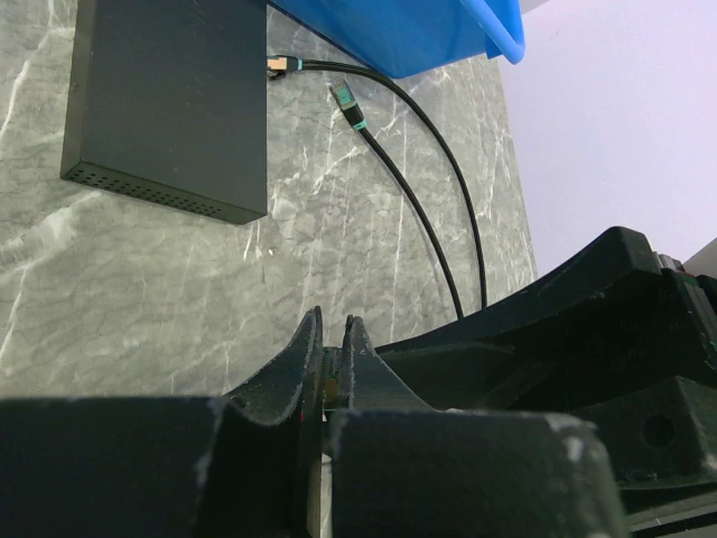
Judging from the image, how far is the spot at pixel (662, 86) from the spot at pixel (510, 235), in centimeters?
Around 32.0 centimeters.
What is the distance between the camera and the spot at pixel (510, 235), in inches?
Around 26.4 inches.
